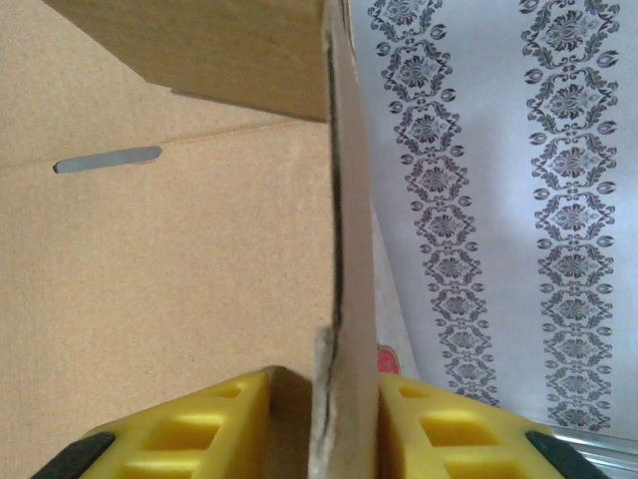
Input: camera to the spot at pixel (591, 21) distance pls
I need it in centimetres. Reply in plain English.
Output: The spot at pixel (591, 21) lies at roughly 32.3 cm from the camera.
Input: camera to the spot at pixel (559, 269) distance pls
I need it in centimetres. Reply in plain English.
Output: The spot at pixel (559, 269) lies at roughly 43.9 cm from the camera.
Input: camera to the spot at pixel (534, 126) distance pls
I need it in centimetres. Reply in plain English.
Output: The spot at pixel (534, 126) lies at roughly 37.9 cm from the camera.
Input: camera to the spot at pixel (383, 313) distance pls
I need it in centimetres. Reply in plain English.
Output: The spot at pixel (383, 313) lies at roughly 47.9 cm from the camera.
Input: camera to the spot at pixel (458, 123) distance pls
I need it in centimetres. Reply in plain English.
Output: The spot at pixel (458, 123) lies at roughly 40.6 cm from the camera.
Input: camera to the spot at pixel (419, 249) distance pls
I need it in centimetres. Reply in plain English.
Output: The spot at pixel (419, 249) lies at roughly 50.2 cm from the camera.
